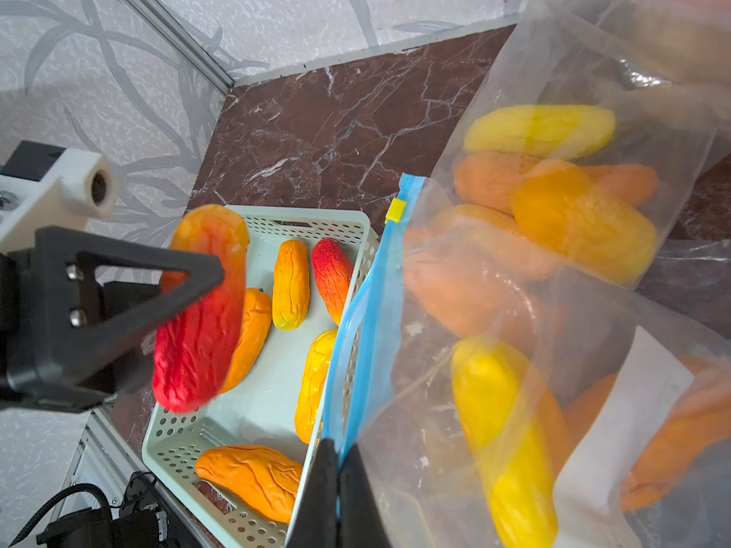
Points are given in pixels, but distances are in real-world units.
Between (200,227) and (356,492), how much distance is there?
0.16 m

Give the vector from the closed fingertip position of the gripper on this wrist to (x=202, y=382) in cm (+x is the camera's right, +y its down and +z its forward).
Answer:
(-8.2, 0.6, 6.9)

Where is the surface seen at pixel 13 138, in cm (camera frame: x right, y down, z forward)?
(-56.3, -20.2, 43.6)

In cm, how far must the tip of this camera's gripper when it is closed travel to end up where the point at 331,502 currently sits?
2.5

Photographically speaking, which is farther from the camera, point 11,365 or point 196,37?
point 196,37

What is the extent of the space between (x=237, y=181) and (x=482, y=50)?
0.44 m

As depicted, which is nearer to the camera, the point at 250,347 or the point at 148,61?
the point at 250,347

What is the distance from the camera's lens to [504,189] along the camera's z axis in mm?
295

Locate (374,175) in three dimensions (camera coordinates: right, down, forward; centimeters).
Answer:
(1.0, -12.9, 43.4)

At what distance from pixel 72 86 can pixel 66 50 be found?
50 mm

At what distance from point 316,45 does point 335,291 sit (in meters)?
0.45

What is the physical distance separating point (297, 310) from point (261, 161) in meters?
0.31

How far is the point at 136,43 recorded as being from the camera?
55.1 cm

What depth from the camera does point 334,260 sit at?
372 mm

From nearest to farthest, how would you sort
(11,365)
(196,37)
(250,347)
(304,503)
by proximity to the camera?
(304,503), (11,365), (250,347), (196,37)

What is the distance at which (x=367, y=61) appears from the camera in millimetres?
497

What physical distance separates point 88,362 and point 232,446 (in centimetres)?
31.7

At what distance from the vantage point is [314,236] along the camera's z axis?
1.337ft

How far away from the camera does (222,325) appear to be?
0.17 metres

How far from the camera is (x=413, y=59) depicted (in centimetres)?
45.6

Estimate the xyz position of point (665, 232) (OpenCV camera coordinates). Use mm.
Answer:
(217, -28, 248)

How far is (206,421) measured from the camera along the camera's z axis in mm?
442

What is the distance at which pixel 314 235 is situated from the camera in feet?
1.32

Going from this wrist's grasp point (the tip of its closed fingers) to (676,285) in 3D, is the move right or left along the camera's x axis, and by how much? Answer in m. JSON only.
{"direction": "right", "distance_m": 0.254}

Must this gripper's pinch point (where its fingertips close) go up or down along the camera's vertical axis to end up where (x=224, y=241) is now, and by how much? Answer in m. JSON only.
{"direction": "up", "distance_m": 0.070}

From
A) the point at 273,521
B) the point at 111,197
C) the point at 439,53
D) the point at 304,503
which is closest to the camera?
the point at 304,503
